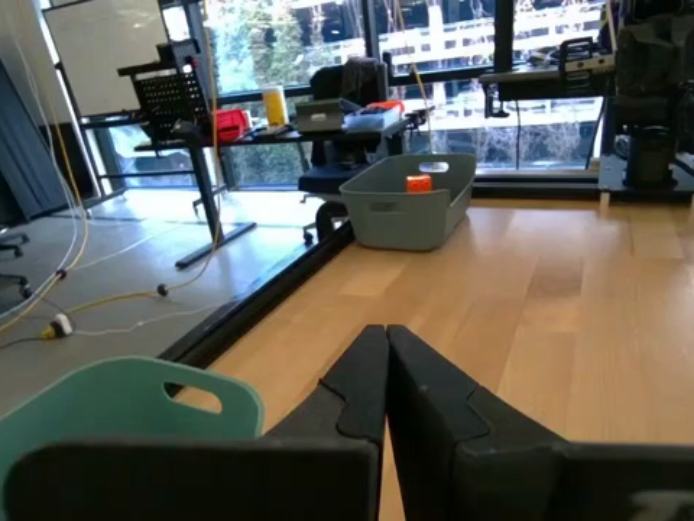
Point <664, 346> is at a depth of 363 mm.
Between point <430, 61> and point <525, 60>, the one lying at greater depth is point <430, 61>.
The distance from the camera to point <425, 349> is 90 mm.
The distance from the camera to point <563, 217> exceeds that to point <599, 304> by 211 mm.
